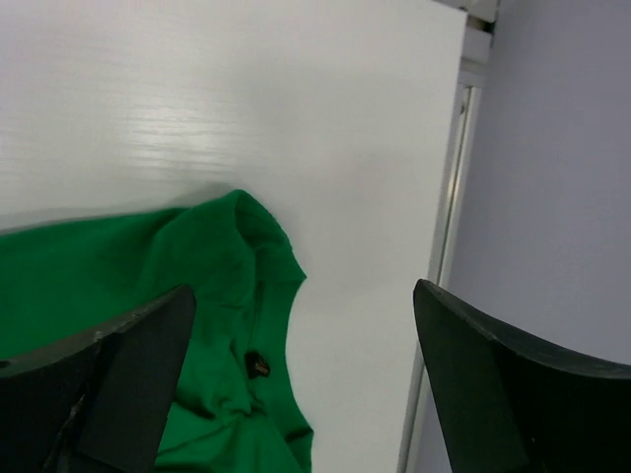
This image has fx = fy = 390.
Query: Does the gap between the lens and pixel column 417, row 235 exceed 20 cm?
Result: Yes
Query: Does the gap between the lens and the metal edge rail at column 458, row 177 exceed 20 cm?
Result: Yes
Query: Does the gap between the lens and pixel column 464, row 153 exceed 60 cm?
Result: No
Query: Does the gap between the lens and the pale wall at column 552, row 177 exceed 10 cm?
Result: Yes
